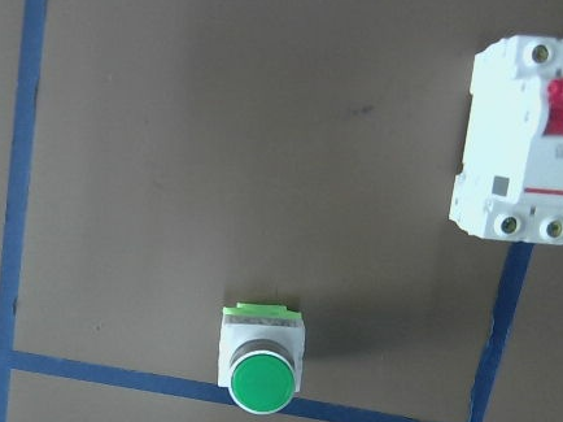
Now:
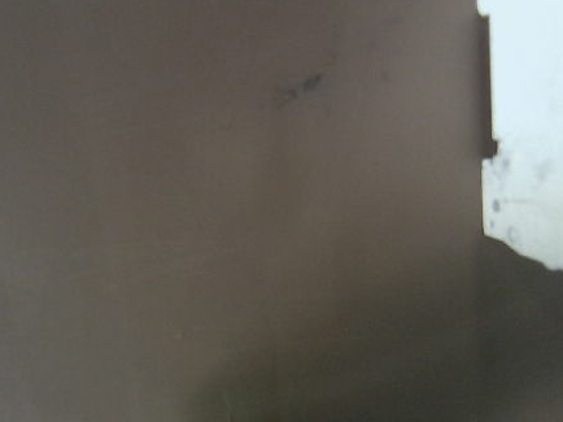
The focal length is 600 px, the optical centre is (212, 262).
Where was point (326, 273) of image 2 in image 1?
[350, 218]
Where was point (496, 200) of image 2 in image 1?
[456, 198]
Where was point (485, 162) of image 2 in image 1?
[456, 176]
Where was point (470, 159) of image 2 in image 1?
[449, 173]
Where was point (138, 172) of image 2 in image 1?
[261, 135]
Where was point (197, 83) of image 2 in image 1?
[305, 96]
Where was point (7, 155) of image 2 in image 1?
[197, 110]
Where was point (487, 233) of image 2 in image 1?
[450, 217]
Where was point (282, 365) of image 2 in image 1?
[313, 265]
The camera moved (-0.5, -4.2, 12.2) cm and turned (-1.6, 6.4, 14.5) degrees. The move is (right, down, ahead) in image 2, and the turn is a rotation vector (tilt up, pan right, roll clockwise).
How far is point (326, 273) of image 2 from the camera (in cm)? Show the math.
Same point in image 1: (350, 218)
Lens distortion: small
Corrected for the turn = (350, 218) rotated by (1.6, -6.4, -14.5) degrees = (265, 178)
Disparity in y = 178 - 273 = -95 px
Pixels from centre = 178 - 262 = -84 px
Depth = (focal length · move down - pixels from centre · move ahead) / disparity = (600 · (-4.2) - (-84) · 12.2) / (-95) = (-2520 - (-1024.8)) / (-95) = -1495.2 / (-95) = 15.7 cm
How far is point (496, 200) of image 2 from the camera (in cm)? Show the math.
Same point in image 1: (456, 198)
Lens distortion: small
Corrected for the turn = (456, 198) rotated by (1.6, -6.4, -14.5) degrees = (358, 135)
Disparity in x = 358 - 496 = -138 px
Pixels from centre = 358 - 212 = 146 px
Depth = (focal length · move right - pixels from centre · move ahead) / disparity = (600 · (-0.5) - 146 · 12.2) / (-138) = (-300 - 1781.2) / (-138) = -2081.2 / (-138) = 15.1 cm
